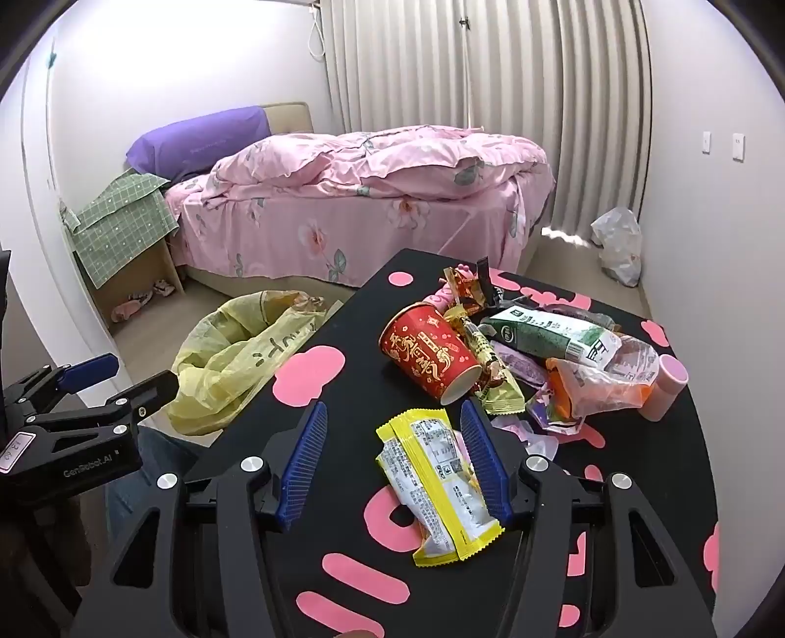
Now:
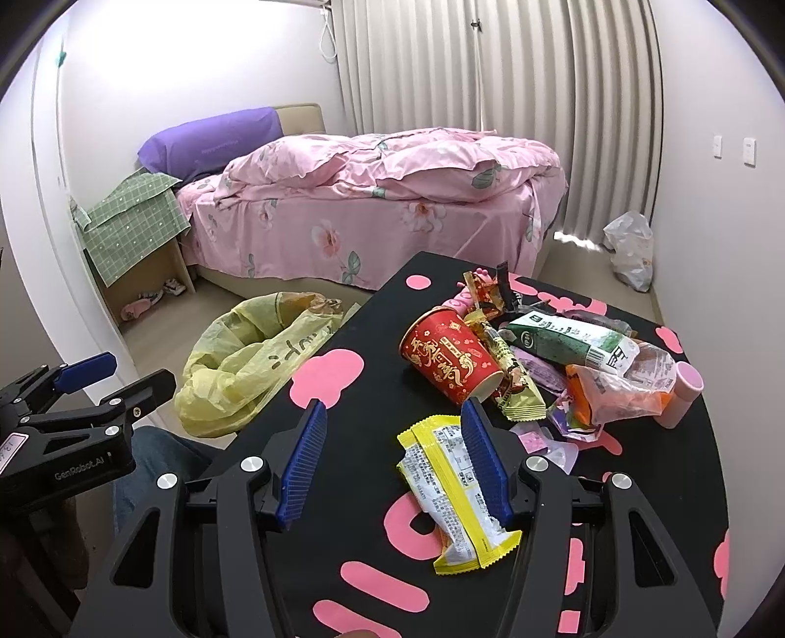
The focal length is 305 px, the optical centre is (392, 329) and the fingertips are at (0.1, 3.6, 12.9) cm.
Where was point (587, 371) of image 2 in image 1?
[566, 365]
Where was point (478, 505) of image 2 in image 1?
[456, 497]
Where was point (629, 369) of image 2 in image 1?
[610, 362]
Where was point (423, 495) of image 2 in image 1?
[401, 488]
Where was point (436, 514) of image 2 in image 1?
[414, 506]
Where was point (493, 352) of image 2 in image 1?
[472, 347]
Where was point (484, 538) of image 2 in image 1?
[463, 530]
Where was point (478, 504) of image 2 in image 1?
[456, 497]
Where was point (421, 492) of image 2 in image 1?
[399, 485]
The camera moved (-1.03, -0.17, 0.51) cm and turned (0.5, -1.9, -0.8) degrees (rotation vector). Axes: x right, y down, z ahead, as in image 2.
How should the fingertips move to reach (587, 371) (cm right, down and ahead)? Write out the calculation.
In image 1: (566, 365)
Lens distortion: too large to triangulate
Estimated depth: about 23.1 cm
Right of the camera: about 17.5 cm
Down from the camera: about 3.8 cm
From the fingertips = (right, down, depth) - fingertips = (17.5, 3.8, 23.1) - (0.1, 3.6, 12.9) = (17.4, 0.2, 10.2) cm
Between the fingers? no
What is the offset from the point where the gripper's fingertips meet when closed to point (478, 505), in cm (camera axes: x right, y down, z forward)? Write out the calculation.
In image 1: (456, 497)
Lens distortion: too large to triangulate
Estimated depth: about 17.9 cm
Right of the camera: about 5.9 cm
Down from the camera: about 12.2 cm
From the fingertips = (right, down, depth) - fingertips = (5.9, 12.2, 17.9) - (0.1, 3.6, 12.9) = (5.8, 8.6, 5.0) cm
Between the fingers? no
